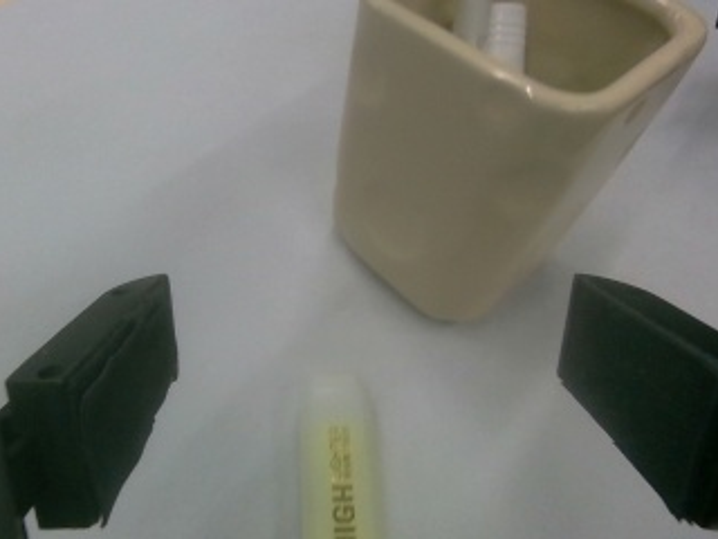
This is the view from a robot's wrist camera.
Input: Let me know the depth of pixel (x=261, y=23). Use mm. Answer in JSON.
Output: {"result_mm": 319}
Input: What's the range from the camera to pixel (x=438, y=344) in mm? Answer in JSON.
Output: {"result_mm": 199}
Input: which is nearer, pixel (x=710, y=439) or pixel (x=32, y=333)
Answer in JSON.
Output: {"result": "pixel (x=710, y=439)"}
